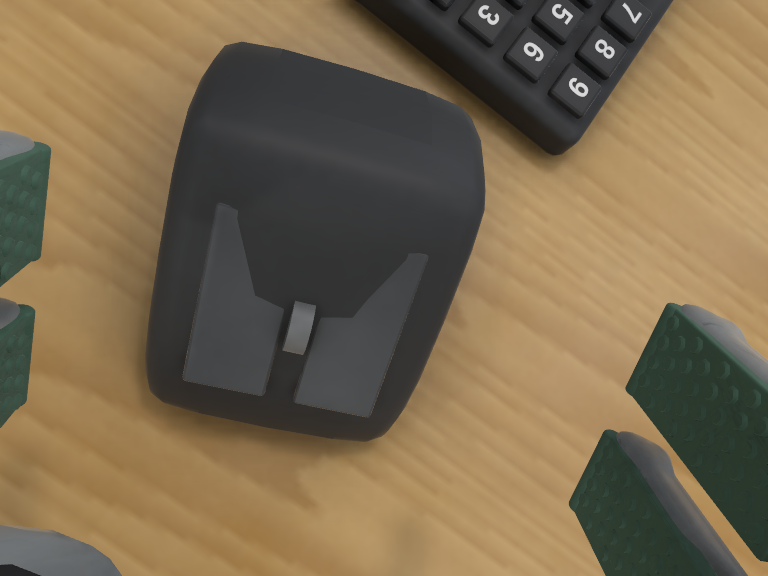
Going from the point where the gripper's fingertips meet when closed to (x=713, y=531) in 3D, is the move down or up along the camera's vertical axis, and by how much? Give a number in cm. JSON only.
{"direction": "down", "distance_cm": 3.1}

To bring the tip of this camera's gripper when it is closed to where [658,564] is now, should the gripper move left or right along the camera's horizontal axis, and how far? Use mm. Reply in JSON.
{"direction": "right", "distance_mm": 53}

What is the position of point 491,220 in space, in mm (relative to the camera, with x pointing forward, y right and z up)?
(277, 44, 28)

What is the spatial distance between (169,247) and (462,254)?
0.081 m

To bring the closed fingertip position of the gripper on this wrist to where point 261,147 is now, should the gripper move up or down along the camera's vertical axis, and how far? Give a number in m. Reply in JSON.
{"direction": "up", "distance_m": 0.047}

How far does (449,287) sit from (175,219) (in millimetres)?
78

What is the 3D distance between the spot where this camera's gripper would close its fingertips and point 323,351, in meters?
0.072

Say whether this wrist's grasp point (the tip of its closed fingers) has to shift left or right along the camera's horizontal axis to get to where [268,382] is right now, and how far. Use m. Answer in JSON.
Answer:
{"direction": "left", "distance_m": 0.029}

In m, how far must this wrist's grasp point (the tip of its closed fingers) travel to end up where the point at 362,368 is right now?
0.076

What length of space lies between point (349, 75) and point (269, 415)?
0.365 feet

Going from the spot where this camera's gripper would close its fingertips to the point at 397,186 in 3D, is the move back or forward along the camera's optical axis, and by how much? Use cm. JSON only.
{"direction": "forward", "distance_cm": 4.9}

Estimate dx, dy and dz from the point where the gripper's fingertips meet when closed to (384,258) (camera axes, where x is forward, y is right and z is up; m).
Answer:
(0.057, 0.007, 0.020)

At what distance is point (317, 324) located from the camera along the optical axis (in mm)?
195

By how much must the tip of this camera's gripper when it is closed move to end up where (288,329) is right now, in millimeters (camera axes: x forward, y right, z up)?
(61, -20, 0)

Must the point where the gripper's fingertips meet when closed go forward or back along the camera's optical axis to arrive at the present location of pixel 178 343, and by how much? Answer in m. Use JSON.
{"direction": "forward", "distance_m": 0.070}

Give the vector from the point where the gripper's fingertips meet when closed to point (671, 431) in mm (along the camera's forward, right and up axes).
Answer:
(-10, 57, -13)

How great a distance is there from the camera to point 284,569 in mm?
236

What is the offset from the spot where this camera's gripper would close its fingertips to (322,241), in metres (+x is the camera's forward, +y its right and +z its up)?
(0.053, -0.010, 0.024)

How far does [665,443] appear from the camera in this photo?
0.277 metres

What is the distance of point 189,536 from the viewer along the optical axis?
231 millimetres
